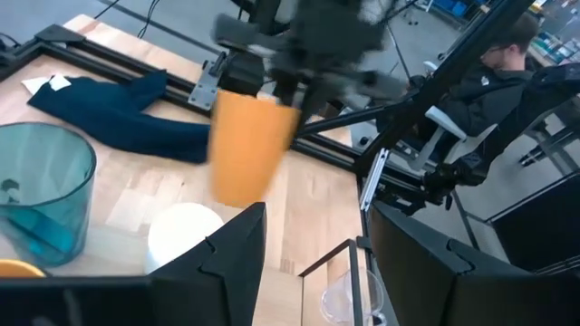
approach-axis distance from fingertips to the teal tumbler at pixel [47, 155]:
17.2cm.
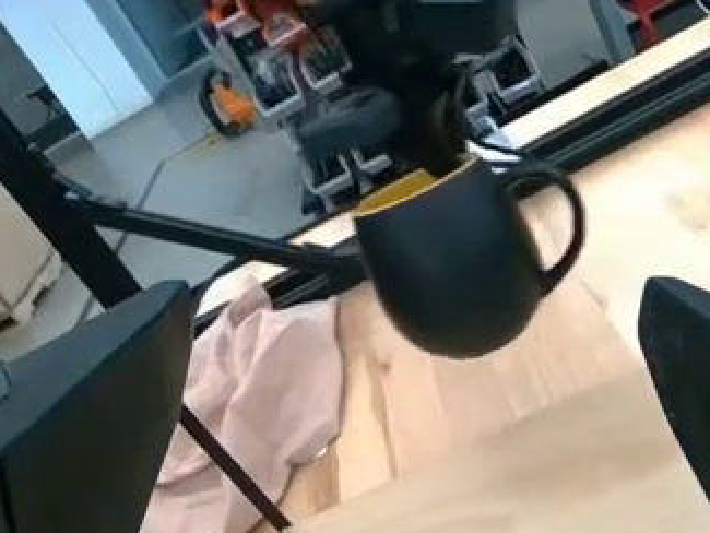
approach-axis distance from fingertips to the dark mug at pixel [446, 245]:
24.9cm.
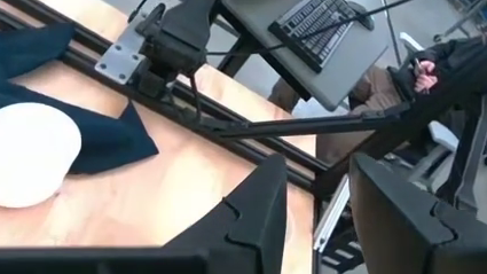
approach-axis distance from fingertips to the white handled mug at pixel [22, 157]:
24.5cm.
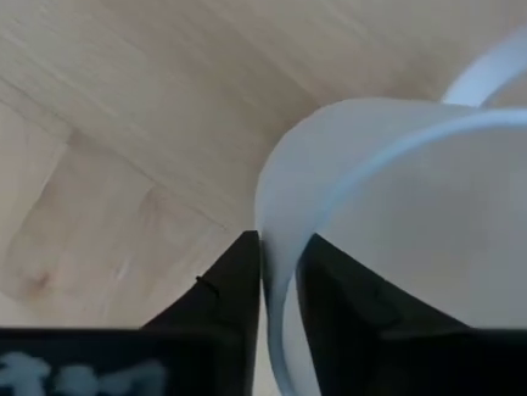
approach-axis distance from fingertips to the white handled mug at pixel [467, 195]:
5.3cm.
